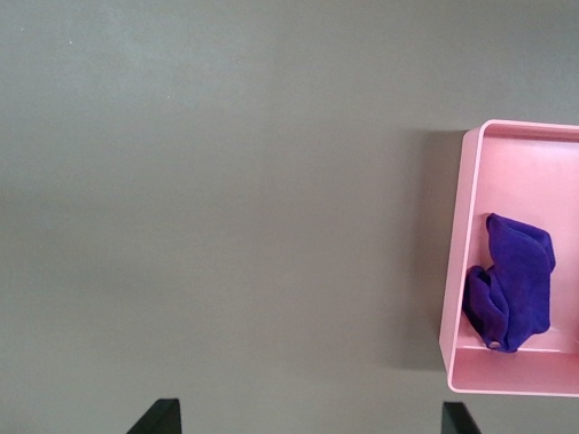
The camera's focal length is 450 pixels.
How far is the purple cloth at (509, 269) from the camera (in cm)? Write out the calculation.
True size ≈ 16.8 cm
Opposite edges: (503, 350), (513, 220)
Size in the image = √((513 − 503)² + (350 − 220)²) = 130 px
Depth = focal length × true size / size in the image = 450 × 16.8 / 130 = 58.2 cm
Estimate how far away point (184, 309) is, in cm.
61.9
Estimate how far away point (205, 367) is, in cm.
64.2
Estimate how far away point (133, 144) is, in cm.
56.1
